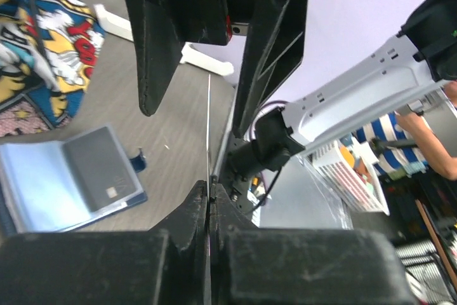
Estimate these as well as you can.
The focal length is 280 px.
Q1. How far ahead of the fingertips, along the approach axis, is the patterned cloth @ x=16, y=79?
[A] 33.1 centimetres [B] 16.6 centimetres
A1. [B] 16.6 centimetres

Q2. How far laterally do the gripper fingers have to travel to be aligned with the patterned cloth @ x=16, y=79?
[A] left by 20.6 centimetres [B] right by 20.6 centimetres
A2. [A] left by 20.6 centimetres

